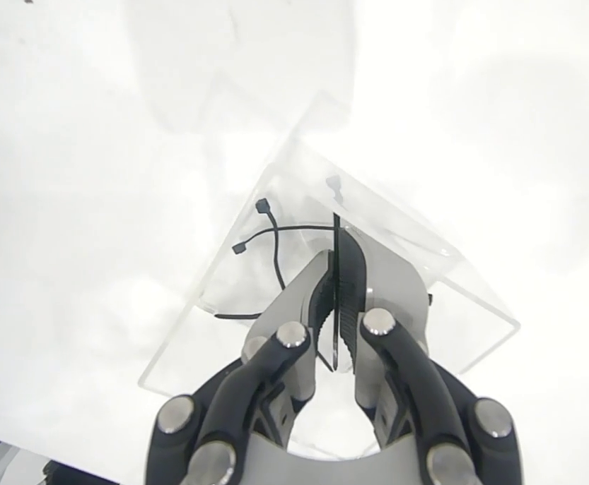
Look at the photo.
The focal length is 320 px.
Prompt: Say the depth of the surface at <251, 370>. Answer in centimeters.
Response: I'd say 7.8 cm.

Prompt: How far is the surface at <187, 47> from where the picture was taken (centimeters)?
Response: Estimated at 10.2 cm.

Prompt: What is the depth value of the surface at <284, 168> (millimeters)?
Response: The surface at <284, 168> sits about 117 mm away.

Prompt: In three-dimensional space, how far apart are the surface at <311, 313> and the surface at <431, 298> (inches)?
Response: 2.6 in

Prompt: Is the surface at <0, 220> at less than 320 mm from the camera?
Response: Yes.

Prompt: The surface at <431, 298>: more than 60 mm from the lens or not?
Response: Yes.

